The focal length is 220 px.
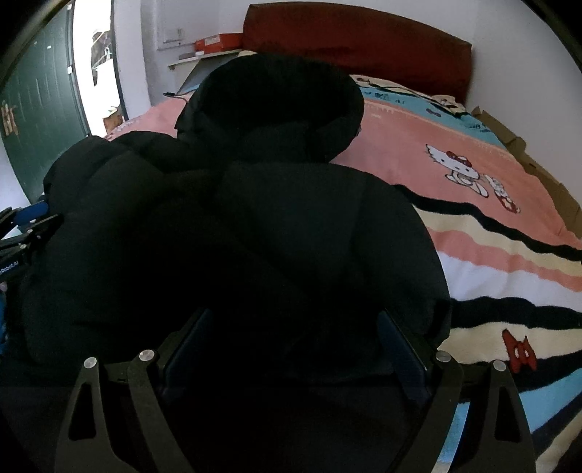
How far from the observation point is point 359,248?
131 millimetres

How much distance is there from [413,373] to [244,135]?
0.32m

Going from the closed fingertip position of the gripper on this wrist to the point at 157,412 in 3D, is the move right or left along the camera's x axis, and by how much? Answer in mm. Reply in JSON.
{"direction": "left", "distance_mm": 39}

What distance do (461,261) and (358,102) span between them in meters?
0.27

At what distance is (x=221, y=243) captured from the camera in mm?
124

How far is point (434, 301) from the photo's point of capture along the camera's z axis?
0.381ft

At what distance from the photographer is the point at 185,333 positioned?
0.08 meters

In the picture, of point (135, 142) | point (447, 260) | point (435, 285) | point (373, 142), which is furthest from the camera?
point (373, 142)

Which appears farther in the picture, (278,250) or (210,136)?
(210,136)

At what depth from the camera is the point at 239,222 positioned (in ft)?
0.45

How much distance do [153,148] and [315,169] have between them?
0.24m

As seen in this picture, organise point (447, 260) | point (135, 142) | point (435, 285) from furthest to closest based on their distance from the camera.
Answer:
point (135, 142) → point (447, 260) → point (435, 285)

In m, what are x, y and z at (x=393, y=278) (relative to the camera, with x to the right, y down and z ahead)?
(0.057, 0.018, 0.123)

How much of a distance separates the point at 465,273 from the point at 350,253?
18.4cm

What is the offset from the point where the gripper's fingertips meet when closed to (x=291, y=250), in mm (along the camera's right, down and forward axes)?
(-3, -35, 1)

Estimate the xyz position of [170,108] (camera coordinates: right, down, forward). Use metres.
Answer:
(-0.419, -0.462, 0.555)

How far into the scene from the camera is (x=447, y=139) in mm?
529

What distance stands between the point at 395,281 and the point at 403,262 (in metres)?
0.01

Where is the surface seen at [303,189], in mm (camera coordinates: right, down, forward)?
(5, -39, 149)

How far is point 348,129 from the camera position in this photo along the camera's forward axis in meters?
0.28

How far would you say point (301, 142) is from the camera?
0.27m

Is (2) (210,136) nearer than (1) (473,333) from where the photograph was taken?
No

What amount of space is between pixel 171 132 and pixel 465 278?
0.59 metres

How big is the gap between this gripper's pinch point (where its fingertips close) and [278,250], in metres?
0.04

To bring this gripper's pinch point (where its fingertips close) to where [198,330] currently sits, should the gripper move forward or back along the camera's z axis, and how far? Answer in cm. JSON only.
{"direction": "back", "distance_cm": 3.8}

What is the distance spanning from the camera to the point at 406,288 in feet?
0.40

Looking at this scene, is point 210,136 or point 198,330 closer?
point 198,330
